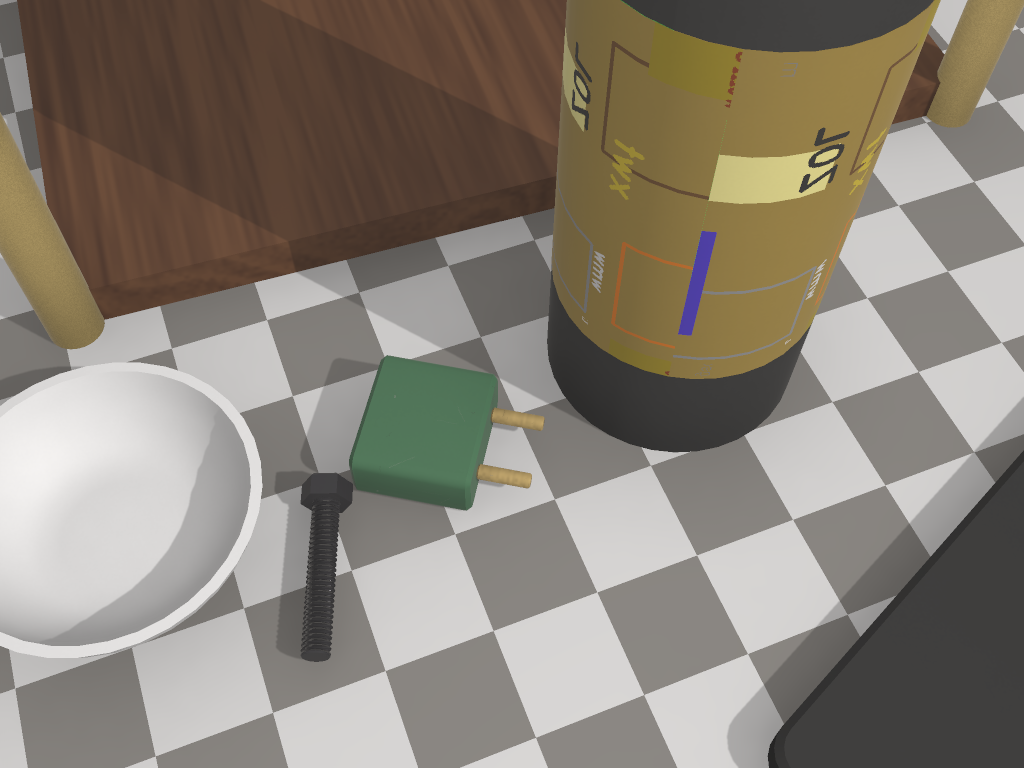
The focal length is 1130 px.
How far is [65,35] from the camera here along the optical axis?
0.404 meters

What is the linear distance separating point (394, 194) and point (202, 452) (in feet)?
0.343

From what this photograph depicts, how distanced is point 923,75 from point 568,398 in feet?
0.586

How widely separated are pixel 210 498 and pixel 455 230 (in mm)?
121

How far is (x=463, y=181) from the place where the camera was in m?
0.368

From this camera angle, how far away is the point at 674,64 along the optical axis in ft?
0.706

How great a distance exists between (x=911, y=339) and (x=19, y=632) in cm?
27.0

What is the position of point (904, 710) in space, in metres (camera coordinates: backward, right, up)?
(-0.280, 0.097, -0.081)

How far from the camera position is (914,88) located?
0.393 meters

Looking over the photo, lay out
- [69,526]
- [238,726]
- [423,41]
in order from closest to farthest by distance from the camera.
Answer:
[238,726] < [69,526] < [423,41]

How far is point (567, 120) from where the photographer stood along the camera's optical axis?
0.260 meters

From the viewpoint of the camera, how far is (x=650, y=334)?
0.286 m

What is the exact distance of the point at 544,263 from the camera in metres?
0.370

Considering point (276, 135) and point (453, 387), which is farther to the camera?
point (276, 135)

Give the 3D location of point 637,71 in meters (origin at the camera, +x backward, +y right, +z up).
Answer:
(-0.222, 0.025, 0.061)

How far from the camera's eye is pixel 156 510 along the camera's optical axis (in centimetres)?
31.7

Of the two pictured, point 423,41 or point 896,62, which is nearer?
point 896,62
